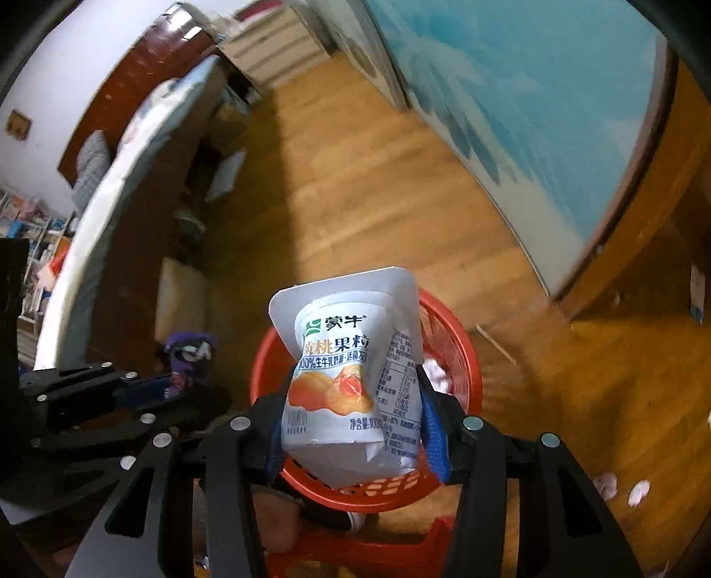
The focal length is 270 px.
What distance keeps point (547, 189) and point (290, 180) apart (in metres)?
0.77

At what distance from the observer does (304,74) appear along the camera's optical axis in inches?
47.42

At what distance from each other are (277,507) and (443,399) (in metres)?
0.46

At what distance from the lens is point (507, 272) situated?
48.1cm

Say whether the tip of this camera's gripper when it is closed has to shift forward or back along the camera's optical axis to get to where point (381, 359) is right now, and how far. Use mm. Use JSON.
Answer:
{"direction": "back", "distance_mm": 36}

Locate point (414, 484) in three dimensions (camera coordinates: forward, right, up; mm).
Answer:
(237, 61, -188)

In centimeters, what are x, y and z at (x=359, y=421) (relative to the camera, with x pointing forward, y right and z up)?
(7.3, 0.1, -3.3)

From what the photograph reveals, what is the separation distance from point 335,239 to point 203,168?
103.6cm

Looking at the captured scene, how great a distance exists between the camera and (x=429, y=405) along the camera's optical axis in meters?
0.09

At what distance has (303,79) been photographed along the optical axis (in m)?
1.17

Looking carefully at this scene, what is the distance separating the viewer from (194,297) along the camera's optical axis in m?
0.77

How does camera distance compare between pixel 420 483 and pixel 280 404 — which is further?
pixel 420 483

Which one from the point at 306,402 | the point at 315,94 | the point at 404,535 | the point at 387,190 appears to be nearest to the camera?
the point at 306,402

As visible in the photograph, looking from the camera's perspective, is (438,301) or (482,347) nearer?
(438,301)

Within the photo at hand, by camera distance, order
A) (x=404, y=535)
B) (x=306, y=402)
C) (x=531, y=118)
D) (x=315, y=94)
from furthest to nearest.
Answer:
(x=315, y=94) > (x=404, y=535) > (x=531, y=118) > (x=306, y=402)

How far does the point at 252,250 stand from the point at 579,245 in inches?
32.05

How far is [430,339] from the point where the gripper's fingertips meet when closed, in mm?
306

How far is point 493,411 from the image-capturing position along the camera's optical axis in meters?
0.42

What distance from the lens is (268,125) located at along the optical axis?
108.0 centimetres

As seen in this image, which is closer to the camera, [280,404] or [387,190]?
[280,404]

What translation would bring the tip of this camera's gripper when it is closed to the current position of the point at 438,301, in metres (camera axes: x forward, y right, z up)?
(0.134, 0.081, 0.040)

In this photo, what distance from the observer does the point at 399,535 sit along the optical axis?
1.283 ft

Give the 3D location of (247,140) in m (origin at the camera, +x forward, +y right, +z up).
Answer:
(1.107, -0.540, 0.817)

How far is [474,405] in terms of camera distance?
0.22m

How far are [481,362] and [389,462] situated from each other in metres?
0.44

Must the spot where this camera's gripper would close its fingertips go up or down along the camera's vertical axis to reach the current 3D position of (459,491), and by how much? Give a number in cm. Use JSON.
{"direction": "down", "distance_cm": 30.3}

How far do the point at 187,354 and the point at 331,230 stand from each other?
60.5 centimetres
